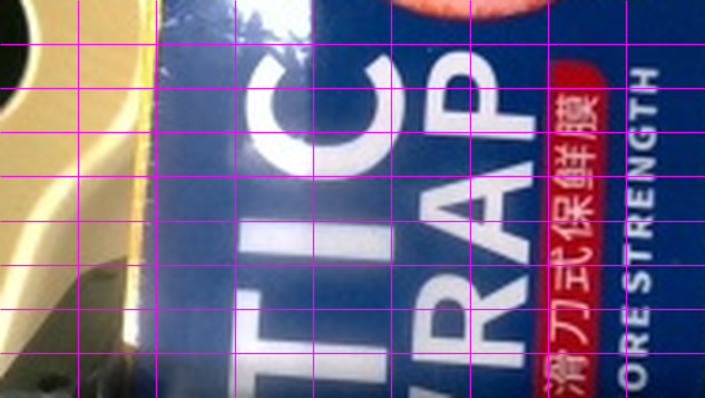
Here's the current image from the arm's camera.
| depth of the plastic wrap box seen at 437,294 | 8 cm |
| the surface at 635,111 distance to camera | 8 cm |
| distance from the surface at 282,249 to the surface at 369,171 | 1 cm |
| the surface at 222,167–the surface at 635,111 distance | 4 cm |
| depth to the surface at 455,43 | 8 cm |
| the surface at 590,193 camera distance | 8 cm |
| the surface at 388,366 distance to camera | 8 cm |
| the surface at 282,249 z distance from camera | 8 cm |
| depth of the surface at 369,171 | 8 cm |
